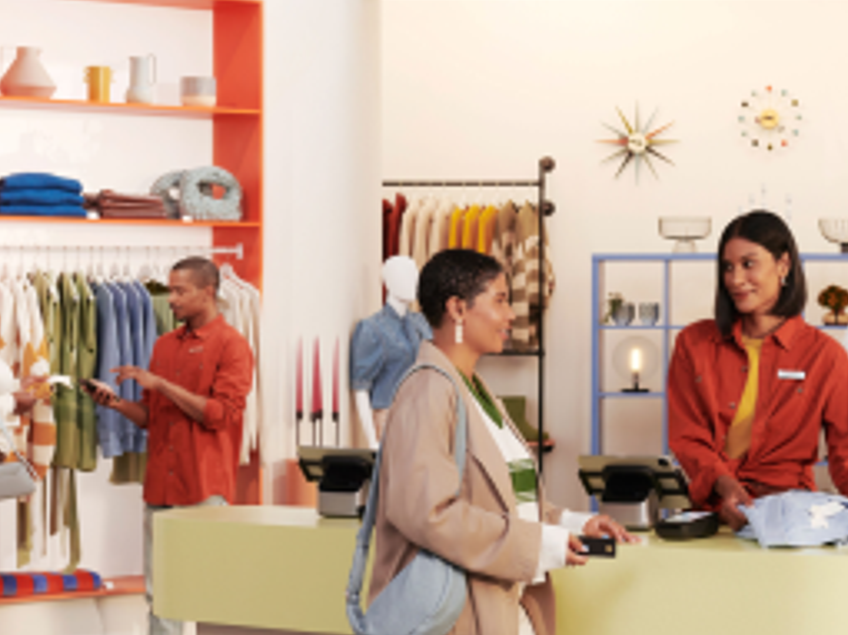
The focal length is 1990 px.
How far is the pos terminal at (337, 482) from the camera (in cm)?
446.1
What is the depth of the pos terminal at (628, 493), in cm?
414.5
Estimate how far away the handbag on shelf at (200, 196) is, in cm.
810.9
